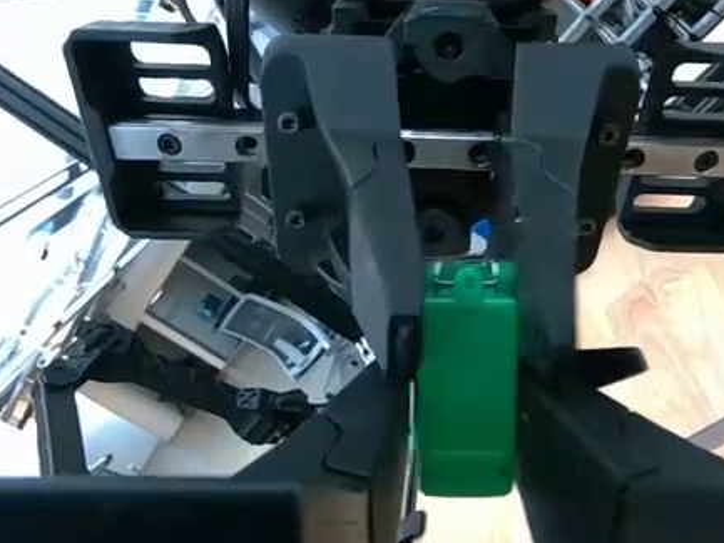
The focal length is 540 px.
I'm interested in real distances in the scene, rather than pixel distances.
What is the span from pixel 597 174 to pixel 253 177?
9.5cm

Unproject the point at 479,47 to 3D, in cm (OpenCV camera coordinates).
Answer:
(2.9, -5.5, 13.1)

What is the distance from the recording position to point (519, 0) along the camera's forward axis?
0.137 metres

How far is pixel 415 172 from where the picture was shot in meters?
0.150

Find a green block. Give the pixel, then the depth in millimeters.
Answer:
(467,370), 87 millimeters

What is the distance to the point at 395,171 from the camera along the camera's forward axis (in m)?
0.105

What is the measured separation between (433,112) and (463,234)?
3.6 cm

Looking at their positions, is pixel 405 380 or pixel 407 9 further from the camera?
pixel 407 9

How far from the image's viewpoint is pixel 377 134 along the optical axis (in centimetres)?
11.3

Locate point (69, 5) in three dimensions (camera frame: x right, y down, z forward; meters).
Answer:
(-1.950, -1.781, 3.748)

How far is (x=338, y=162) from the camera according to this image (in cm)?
10.9

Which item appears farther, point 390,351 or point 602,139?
point 602,139

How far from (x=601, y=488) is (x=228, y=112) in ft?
0.426

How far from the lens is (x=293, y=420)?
2.848 ft

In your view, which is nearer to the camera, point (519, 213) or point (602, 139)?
point (519, 213)

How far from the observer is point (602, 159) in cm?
12.6

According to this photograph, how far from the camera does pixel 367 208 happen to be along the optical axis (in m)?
0.100

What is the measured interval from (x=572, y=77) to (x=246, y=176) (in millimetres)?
90
